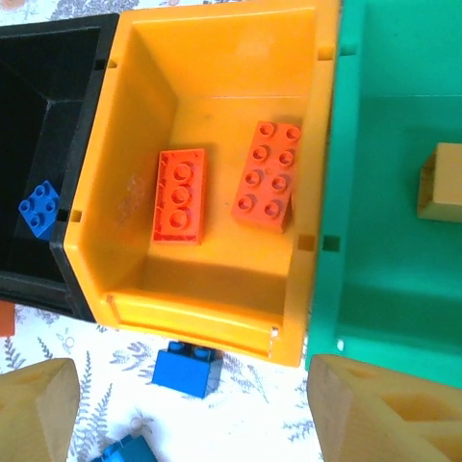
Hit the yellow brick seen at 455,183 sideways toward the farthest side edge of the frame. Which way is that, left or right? left
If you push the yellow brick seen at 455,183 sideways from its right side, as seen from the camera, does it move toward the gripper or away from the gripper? toward the gripper
